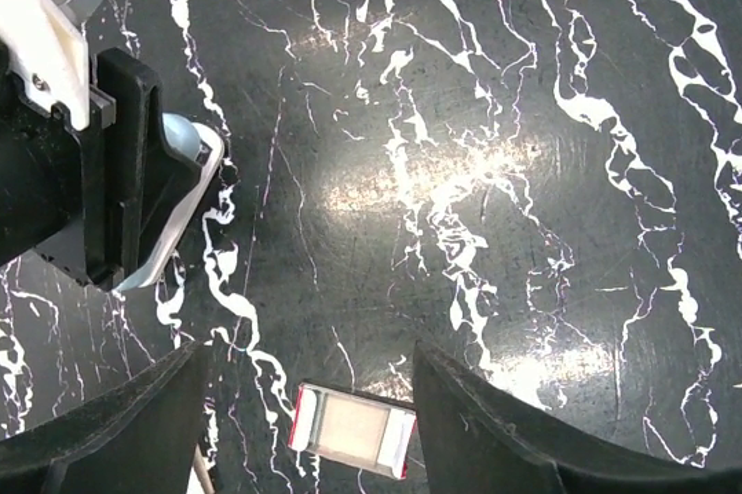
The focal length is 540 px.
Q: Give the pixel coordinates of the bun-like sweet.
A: Not in view
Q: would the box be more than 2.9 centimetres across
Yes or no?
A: Yes
